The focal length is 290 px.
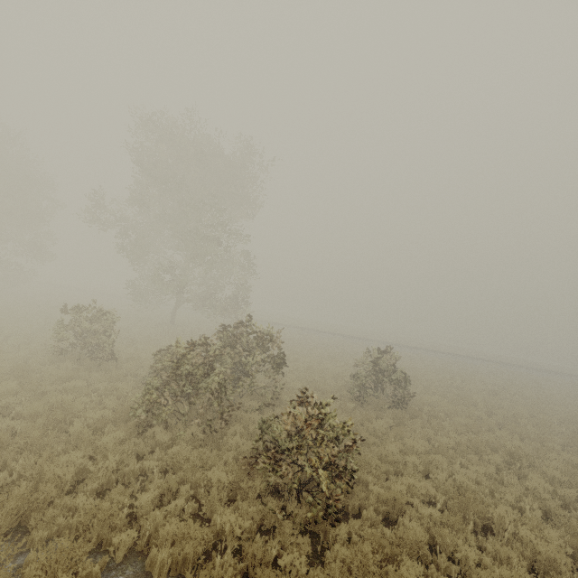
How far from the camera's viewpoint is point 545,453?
37.1ft

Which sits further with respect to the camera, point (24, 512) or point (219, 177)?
point (219, 177)

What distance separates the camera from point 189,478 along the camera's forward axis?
6676 millimetres

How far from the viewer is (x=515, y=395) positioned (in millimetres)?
19719

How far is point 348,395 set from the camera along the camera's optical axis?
1416 centimetres

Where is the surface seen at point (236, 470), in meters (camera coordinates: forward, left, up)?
(7.01, 1.28, -4.41)

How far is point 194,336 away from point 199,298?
411cm

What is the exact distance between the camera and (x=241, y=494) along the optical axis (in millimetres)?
6512

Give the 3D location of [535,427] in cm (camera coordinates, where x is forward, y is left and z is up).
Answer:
(1394, -1187, -669)

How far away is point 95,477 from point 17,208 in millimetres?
34448

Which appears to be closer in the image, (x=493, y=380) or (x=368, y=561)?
(x=368, y=561)

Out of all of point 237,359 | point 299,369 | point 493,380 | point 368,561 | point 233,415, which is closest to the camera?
point 368,561

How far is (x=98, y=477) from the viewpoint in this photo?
20.6 feet

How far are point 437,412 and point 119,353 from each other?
16161mm

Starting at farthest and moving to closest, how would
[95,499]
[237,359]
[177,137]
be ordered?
[177,137], [237,359], [95,499]

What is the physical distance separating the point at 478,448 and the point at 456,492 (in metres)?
4.77

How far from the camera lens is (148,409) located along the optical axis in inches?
345

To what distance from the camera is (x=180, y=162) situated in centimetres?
2341

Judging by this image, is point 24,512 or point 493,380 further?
point 493,380

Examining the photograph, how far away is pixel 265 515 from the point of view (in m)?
6.02
